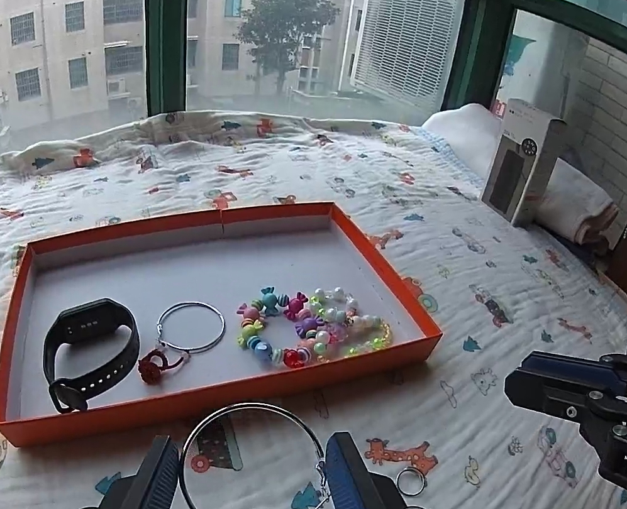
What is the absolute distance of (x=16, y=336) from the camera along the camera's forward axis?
0.212m

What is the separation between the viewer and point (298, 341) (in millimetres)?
273

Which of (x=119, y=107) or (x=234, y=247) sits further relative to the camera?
(x=119, y=107)

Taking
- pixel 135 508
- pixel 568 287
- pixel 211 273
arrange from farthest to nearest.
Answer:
pixel 568 287 > pixel 211 273 > pixel 135 508

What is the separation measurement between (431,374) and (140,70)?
0.540 metres

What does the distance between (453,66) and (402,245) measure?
0.587m

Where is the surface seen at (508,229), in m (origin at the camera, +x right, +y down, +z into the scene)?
(0.285, -0.049, 0.517)

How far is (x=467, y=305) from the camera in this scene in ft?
1.148

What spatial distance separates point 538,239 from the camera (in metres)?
0.516

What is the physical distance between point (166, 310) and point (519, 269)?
0.399m

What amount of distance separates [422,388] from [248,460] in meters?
0.136

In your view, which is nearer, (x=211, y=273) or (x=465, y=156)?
(x=211, y=273)

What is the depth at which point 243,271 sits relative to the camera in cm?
32.9

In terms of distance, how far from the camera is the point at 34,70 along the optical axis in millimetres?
396

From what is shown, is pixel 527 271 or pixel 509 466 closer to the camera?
pixel 509 466

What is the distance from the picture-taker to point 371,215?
456 mm

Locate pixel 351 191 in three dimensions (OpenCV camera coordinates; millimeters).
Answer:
(49, -82, 495)

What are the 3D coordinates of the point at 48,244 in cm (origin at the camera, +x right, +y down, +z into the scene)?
(-23.2, -2.0, 28.7)

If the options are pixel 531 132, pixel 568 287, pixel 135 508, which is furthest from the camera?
pixel 531 132

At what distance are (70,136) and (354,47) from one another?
500 millimetres

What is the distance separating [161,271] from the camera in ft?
1.025

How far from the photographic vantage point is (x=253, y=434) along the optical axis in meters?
0.207

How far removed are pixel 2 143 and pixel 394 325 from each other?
1.877ft
